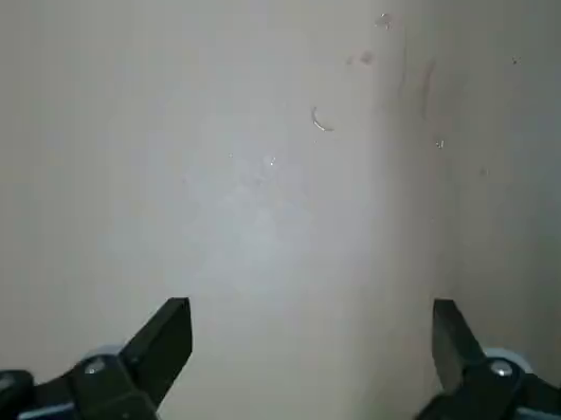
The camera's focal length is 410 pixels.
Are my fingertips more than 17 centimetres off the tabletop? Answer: Yep.
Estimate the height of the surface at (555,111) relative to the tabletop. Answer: 0 centimetres.
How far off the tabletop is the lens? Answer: 55 centimetres.
